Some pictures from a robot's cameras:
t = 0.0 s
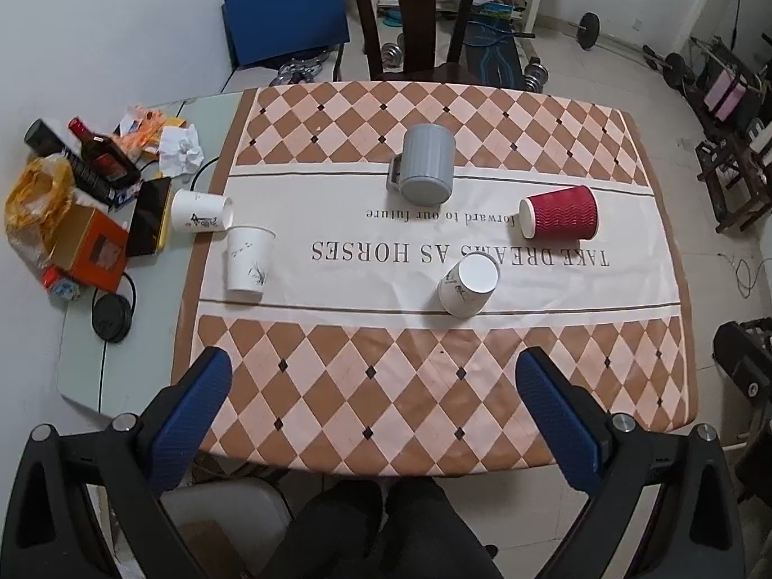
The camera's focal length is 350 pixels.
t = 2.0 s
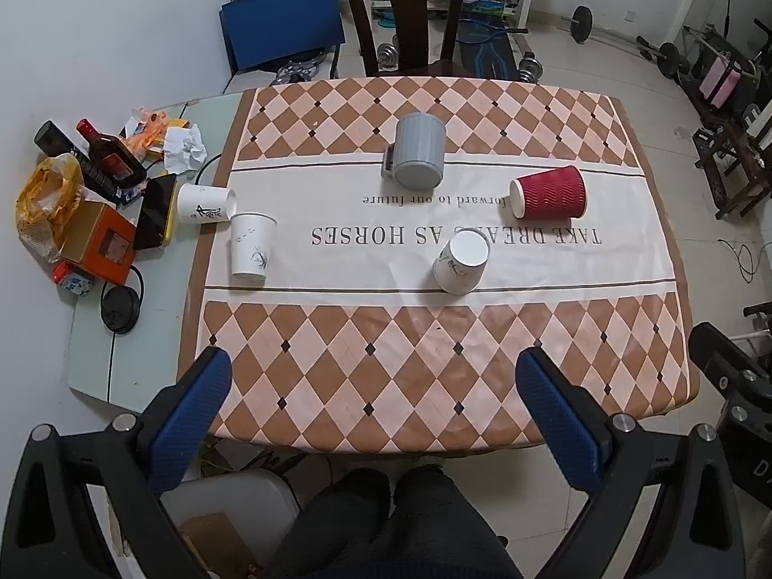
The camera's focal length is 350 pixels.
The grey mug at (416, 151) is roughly 0.083 m across.
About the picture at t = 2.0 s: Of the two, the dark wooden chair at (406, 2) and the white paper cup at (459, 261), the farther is the dark wooden chair.
